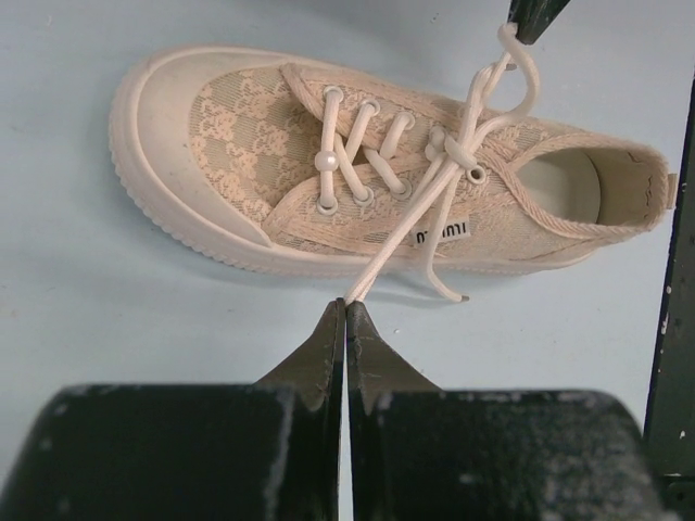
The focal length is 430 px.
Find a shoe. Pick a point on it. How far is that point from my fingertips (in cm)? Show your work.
Where the fingertips would meet: at (345, 314), depth ≈ 14.9 cm
Shoe: at (280, 163), depth ≈ 18.6 cm
Ahead = object depth - fingertip depth = 18.6 - 14.9 = 3.7 cm
Right of the fingertips ≈ -2.9 cm
Down from the fingertips ≈ -6.2 cm
Distance = √(ahead² + right² + down²) = √(3.7² + (-2.9)² + (-6.2)²) = 7.8 cm
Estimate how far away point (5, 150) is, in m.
0.185
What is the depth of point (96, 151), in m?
0.195
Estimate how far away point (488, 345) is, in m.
0.261
